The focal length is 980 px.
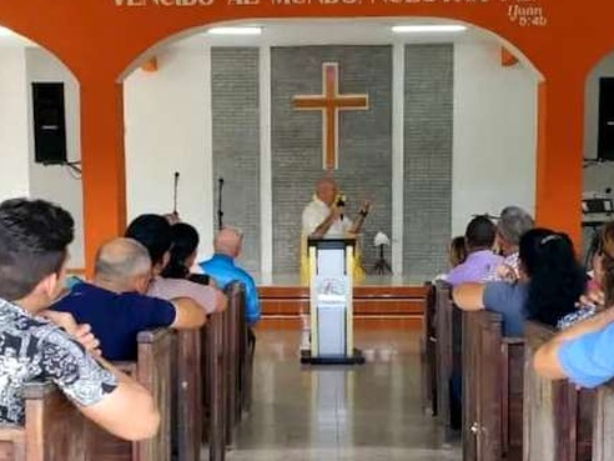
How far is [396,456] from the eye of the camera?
4655 mm

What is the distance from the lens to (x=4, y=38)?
1182cm

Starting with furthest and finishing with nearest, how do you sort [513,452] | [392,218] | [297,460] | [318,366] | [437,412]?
[392,218]
[318,366]
[437,412]
[297,460]
[513,452]

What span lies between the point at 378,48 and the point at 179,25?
17.7 ft

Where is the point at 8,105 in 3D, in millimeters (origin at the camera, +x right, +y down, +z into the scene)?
(-3882, -1620, 12739)

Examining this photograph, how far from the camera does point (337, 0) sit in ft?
23.7

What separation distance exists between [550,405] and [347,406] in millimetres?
3141

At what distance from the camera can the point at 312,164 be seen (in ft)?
40.9

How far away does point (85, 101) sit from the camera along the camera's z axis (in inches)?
288

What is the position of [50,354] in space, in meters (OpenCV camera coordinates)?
(-0.50, 0.24, 1.88)

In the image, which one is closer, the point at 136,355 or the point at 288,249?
the point at 136,355

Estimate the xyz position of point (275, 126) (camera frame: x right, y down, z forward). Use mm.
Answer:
(-403, -1303, 12453)

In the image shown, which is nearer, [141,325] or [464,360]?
[141,325]

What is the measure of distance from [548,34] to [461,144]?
5.25m

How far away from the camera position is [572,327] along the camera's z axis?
7.70 ft

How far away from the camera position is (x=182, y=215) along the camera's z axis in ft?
41.4

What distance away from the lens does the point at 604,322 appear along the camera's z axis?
2.30 meters

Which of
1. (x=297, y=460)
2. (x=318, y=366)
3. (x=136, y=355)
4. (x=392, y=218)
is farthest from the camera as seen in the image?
(x=392, y=218)

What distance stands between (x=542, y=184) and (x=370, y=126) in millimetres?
5256

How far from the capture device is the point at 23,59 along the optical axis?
41.5ft

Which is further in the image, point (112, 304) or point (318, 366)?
point (318, 366)

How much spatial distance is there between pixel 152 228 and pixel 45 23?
3741mm

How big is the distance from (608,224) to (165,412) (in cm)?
146
